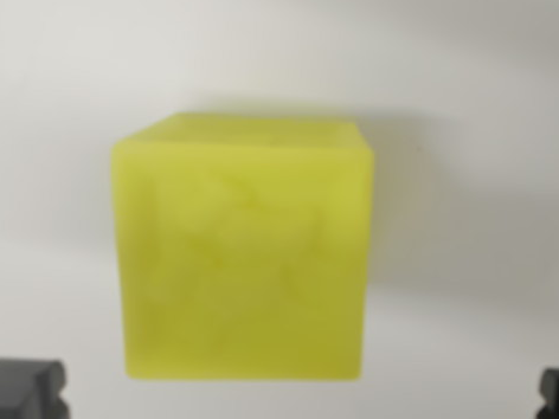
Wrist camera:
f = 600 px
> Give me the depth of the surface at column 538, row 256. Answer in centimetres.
roughly 17.9 centimetres
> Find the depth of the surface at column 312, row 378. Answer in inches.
roughly 5.3 inches
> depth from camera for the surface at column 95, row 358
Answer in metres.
roughly 0.195 metres
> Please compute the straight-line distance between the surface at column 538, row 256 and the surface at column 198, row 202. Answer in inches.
roughly 4.3 inches
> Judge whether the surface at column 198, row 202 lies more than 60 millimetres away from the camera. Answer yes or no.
yes
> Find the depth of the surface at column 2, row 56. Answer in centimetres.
roughly 17.4 centimetres
